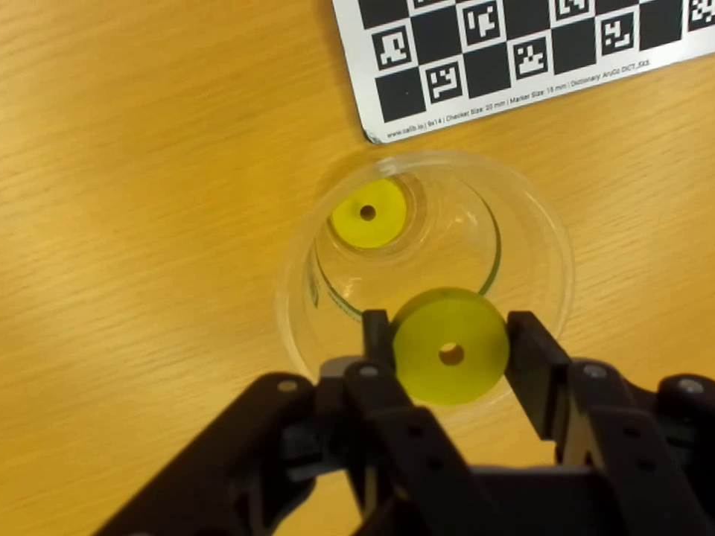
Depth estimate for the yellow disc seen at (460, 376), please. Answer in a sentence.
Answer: The z-distance from the camera to the yellow disc seen at (460, 376) is 16.6 centimetres.
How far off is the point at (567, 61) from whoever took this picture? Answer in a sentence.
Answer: The point at (567, 61) has a depth from the camera of 24.9 centimetres.
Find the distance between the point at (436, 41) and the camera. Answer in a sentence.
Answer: The point at (436, 41) sits 23.8 centimetres from the camera.
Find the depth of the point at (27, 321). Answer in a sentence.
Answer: The camera is separated from the point at (27, 321) by 27.3 centimetres.
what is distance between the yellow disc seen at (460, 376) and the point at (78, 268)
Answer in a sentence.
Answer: The real-world distance between the yellow disc seen at (460, 376) and the point at (78, 268) is approximately 19.7 centimetres.
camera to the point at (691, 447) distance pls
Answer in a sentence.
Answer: In this image, the depth of the point at (691, 447) is roughly 11.5 centimetres.
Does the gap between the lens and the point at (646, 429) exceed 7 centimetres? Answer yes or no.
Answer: yes
